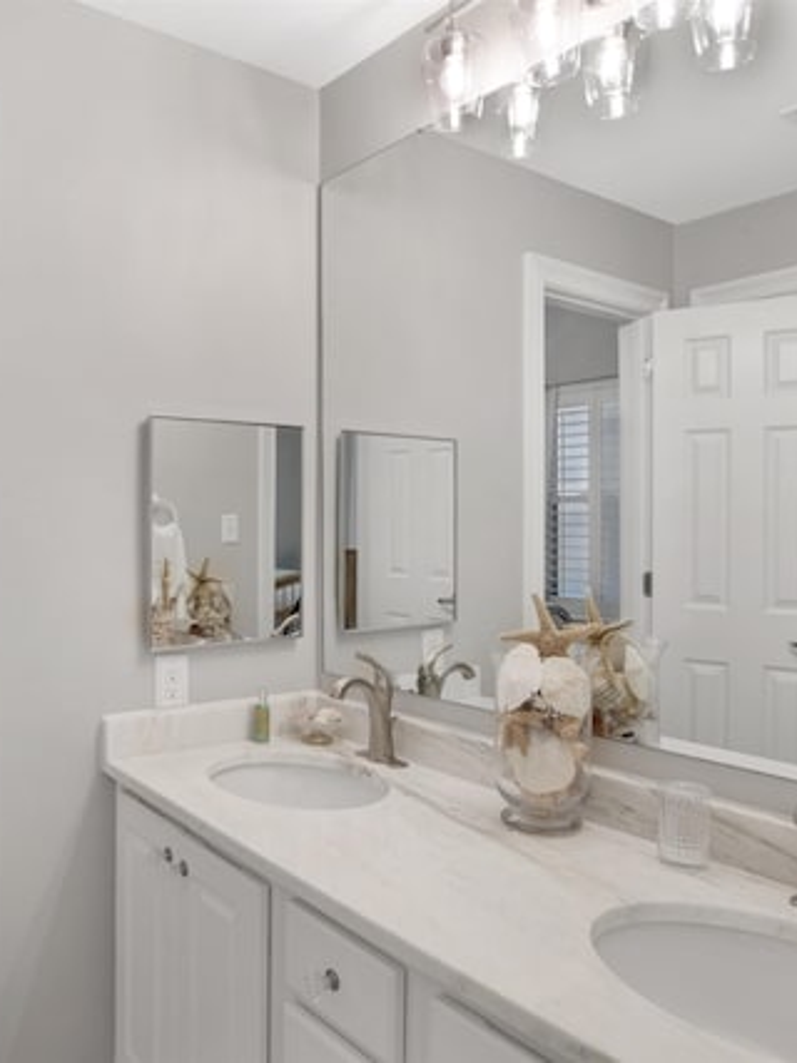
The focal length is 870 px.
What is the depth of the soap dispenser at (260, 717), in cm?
203.3
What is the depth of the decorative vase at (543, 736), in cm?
142.4
